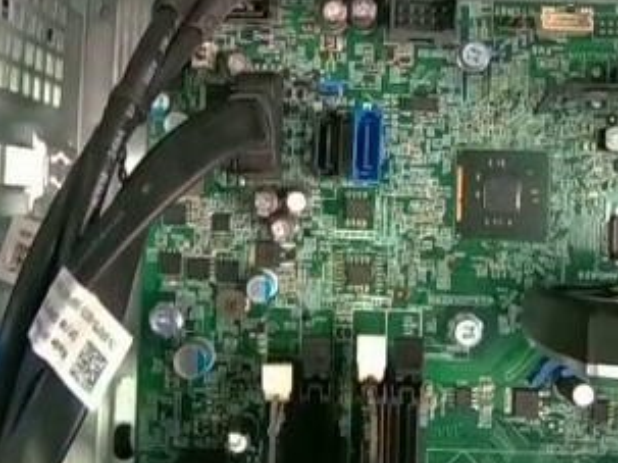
Depth reading at the surface at (590, 247)?
(a) 195 millimetres (b) 117 millimetres
Answer: (a)
Next: the surface at (443, 94) or the surface at (584, 372), which is closer to the camera?
(a) the surface at (584, 372) (b) the surface at (443, 94)
Answer: (a)
farther from camera: the surface at (413, 182) than the surface at (574, 309)?
(a) No (b) Yes
Answer: (b)
